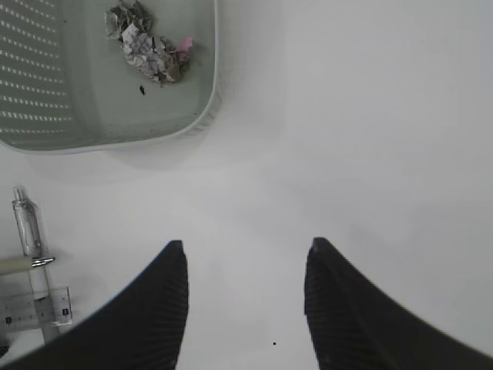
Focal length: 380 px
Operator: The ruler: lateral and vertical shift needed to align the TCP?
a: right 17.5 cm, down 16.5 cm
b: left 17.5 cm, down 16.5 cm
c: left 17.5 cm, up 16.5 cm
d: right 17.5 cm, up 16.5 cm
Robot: b
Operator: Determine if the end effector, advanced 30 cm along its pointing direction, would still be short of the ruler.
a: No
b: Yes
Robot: a
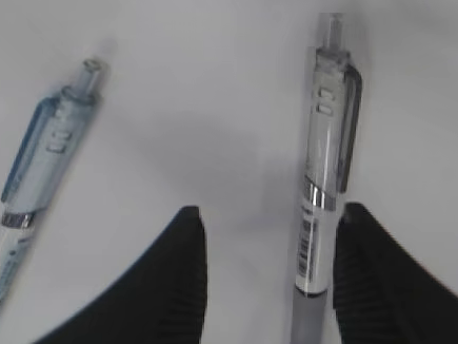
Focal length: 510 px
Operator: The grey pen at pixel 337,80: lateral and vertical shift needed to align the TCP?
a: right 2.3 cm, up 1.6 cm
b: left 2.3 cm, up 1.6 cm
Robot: a
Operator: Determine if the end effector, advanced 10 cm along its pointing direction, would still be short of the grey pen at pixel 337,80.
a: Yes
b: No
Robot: b
